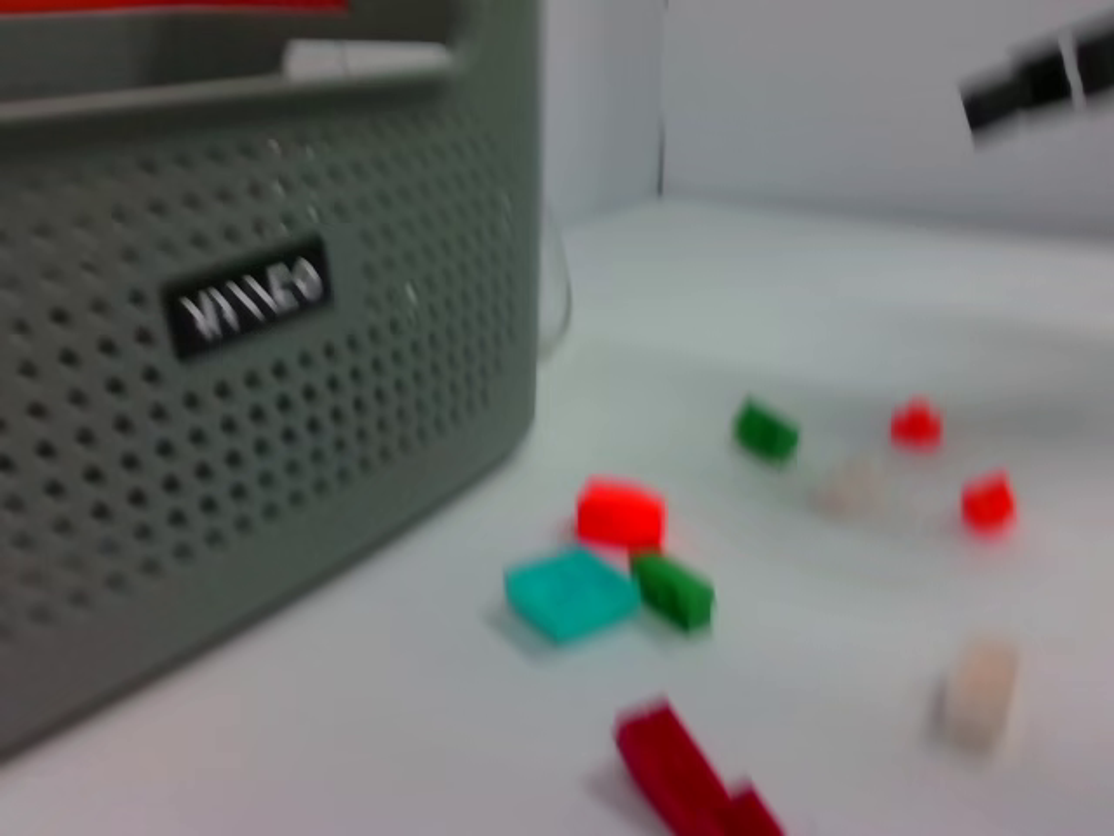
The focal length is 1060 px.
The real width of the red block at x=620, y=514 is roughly 31 mm.
